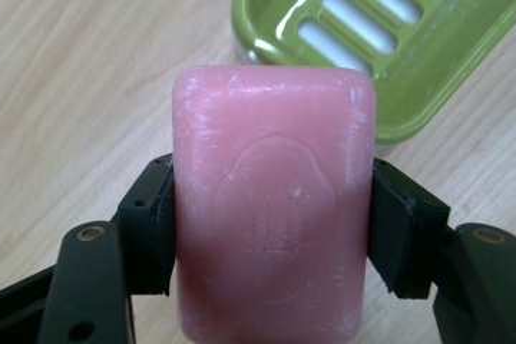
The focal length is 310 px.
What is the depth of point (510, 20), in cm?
11.8
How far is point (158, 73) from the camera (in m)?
0.163
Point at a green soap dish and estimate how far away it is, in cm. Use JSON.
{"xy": [417, 42], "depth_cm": 13.9}
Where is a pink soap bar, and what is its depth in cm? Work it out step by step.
Pixel: (274, 123)
Edge pixels: (177, 203), (369, 205)
Size in the image = √((369 - 177)² + (205 - 203)²) = 192 px
Real size ≈ 4.7 cm
Distance = focal length · real size / size in the image = 310 · 4.7 / 192 = 7.6 cm
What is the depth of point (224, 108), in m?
0.069
